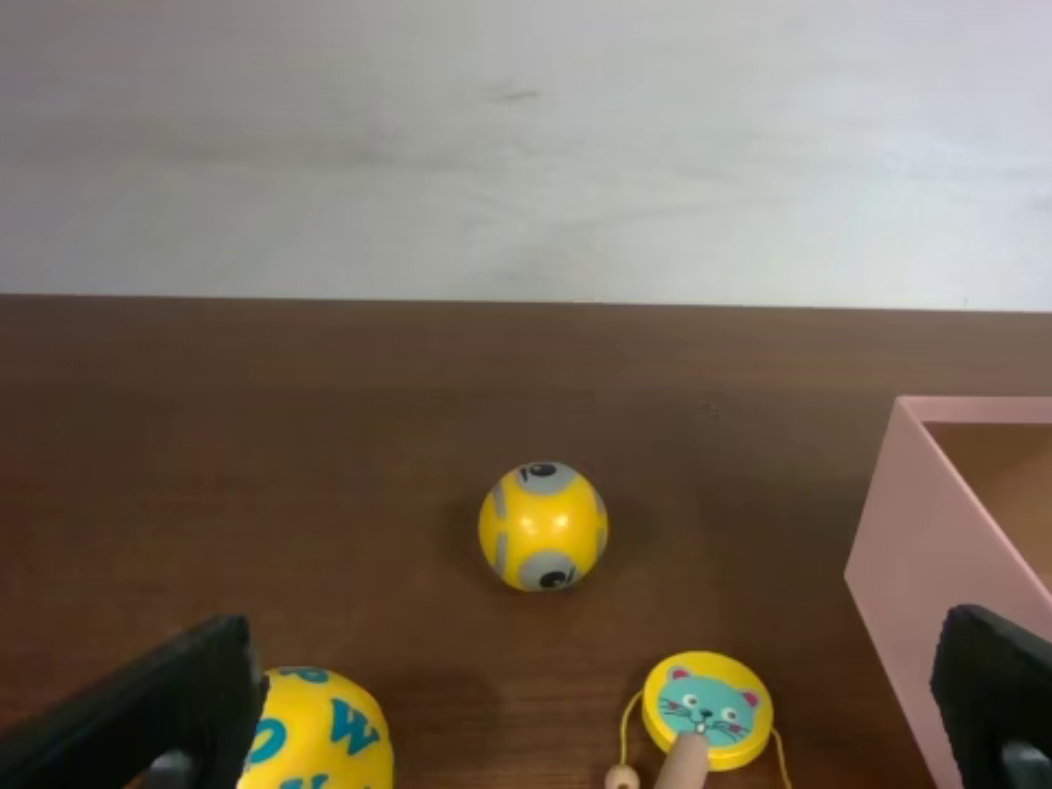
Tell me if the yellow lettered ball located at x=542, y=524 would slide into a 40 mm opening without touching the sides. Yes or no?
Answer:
no
